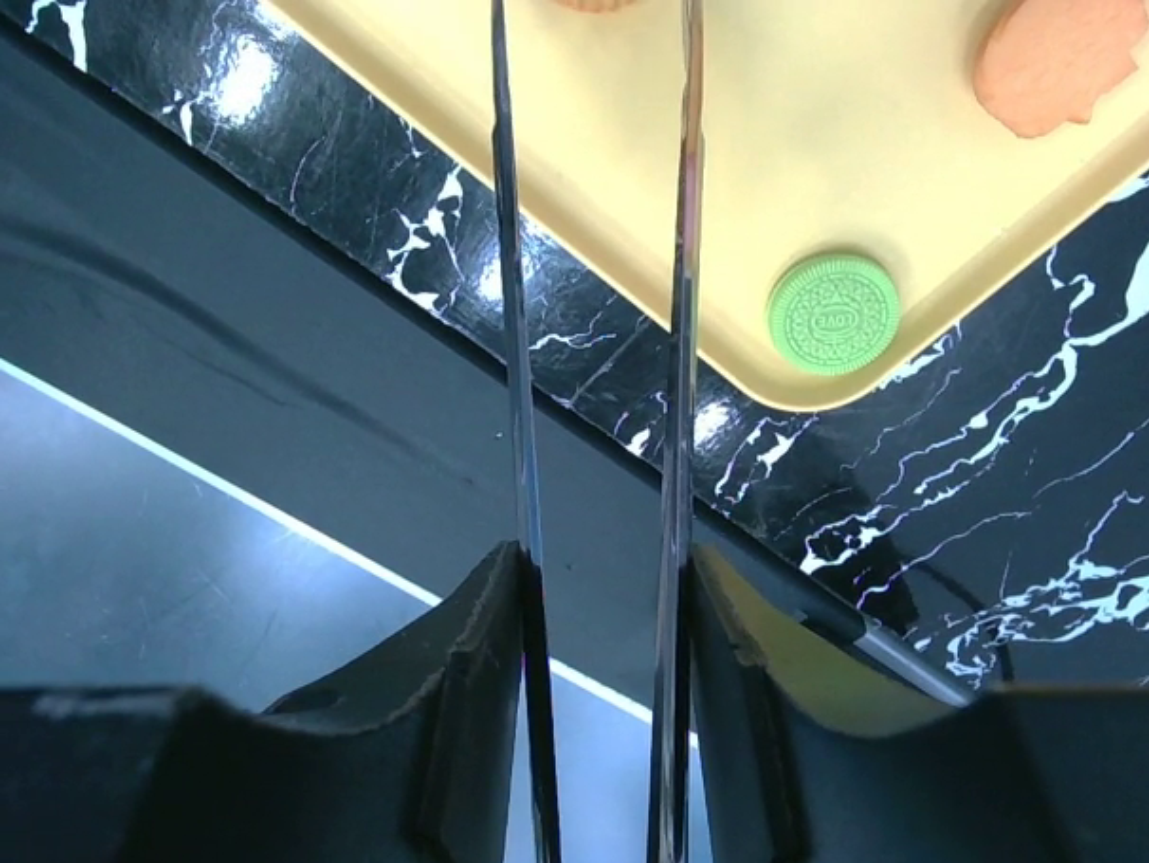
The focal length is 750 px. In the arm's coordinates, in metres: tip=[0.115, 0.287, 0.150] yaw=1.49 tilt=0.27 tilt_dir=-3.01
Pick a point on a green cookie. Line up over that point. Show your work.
Green cookie: pixel (831, 315)
Spot straight below the gripper: (630, 305)
Error right in the image: about 0.071 m
Error up in the image: about -0.004 m
Image right, in the arm's axes = (cos(yaw), sin(yaw)) = (cos(1.49), sin(1.49)) = (0.081, 0.997)
Image up, in the arm's axes = (-sin(yaw), cos(yaw)) = (-0.997, 0.081)
Move = error right * image right + error up * image up = 0.071 * (0.081, 0.997) + (-0.004) * (-0.997, 0.081) = (0.010, 0.070) m
New position = tip + move = (0.115, 0.287) + (0.010, 0.070) = (0.125, 0.357) m
Length of the move = sqrt(0.010^2 + 0.070^2) = 0.071 m
Lined up to begin with (within 0.02 m)? 0.071 >= 0.02, so no
